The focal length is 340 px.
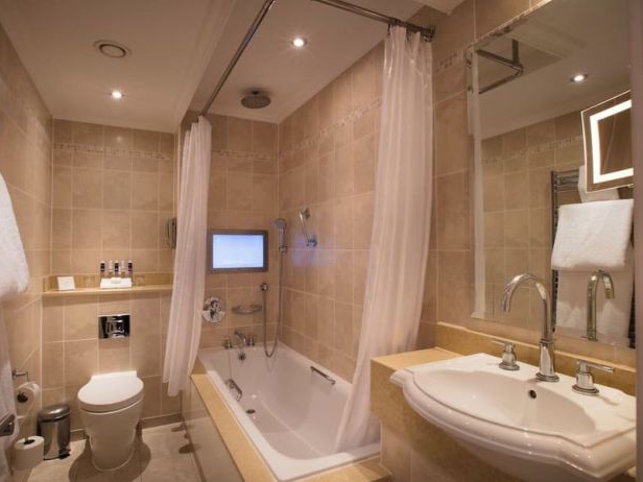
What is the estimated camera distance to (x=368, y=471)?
1.33m

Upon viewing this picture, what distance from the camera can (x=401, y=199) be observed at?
4.83ft

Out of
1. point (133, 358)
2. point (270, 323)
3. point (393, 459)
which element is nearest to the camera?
point (393, 459)

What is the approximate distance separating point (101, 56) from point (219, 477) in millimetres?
2285

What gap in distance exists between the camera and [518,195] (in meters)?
1.31

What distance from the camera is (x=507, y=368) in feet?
3.79

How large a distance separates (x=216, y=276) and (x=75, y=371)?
1.20 meters

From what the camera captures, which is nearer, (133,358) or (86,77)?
(86,77)

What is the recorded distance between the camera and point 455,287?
1496 millimetres

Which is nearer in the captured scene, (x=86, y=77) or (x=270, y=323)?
(x=86, y=77)

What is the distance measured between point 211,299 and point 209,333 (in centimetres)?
30

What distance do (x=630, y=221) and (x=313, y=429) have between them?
6.50 ft

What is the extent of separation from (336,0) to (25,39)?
60.9 inches

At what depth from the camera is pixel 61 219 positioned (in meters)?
2.49

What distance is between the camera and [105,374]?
95.2 inches

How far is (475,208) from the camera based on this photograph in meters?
1.43

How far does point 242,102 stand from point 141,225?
1328 millimetres

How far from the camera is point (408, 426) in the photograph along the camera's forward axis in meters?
1.22

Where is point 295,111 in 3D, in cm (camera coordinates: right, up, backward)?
(-22, 105, -275)

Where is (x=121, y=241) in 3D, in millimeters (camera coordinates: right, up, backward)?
(-1666, -5, -2698)

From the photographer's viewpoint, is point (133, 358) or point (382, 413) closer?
point (382, 413)

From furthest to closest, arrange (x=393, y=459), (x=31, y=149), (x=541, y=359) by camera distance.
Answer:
(x=31, y=149) > (x=393, y=459) > (x=541, y=359)

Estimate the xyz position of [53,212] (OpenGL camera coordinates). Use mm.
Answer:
(-2072, 221, -2467)
